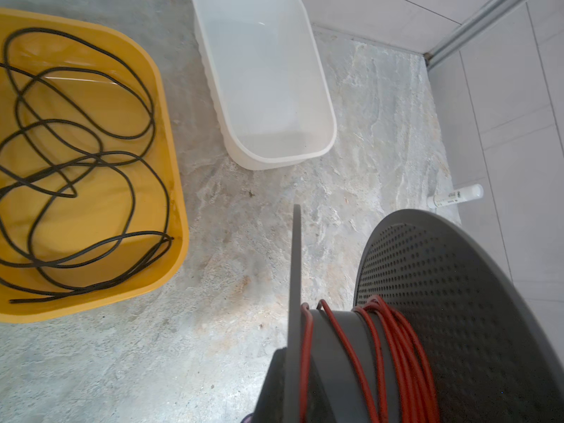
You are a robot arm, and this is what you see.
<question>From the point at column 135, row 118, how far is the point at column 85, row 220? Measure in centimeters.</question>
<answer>approx 12.4 centimeters</answer>
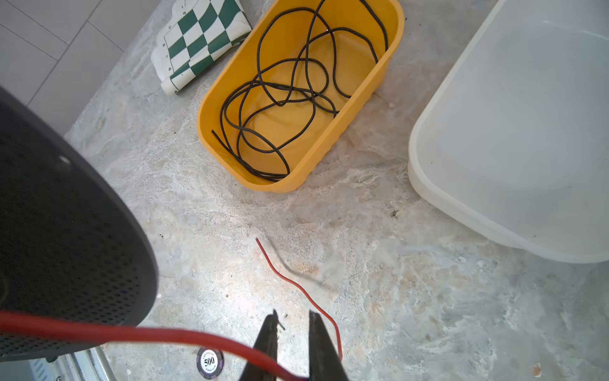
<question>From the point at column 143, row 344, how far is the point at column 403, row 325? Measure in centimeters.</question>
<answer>approx 35.9 centimeters</answer>
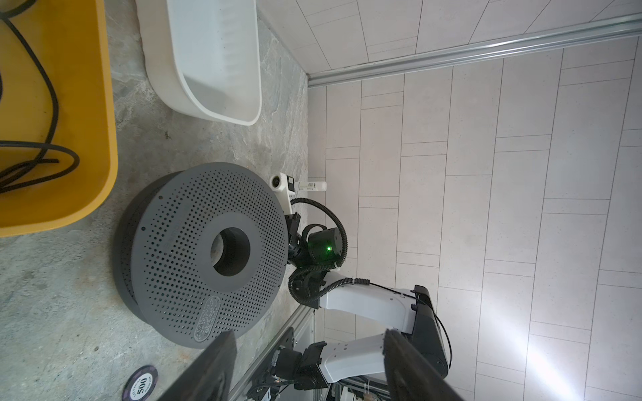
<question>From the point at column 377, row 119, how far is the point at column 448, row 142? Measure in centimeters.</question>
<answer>approx 23.1 centimeters</answer>
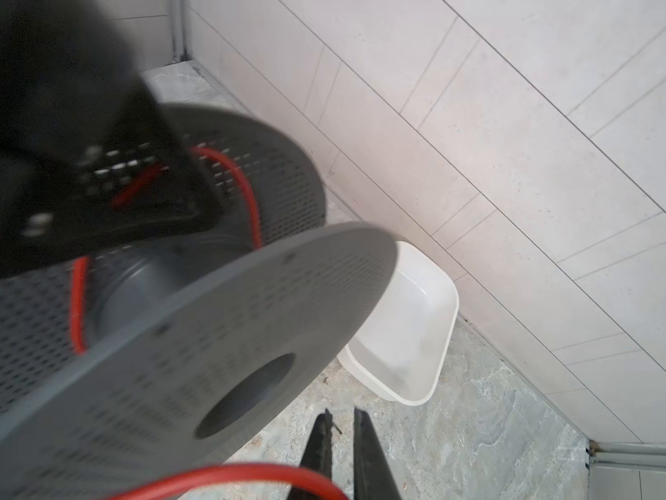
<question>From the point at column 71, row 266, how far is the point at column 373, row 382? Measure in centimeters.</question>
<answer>approx 34.7 centimeters</answer>
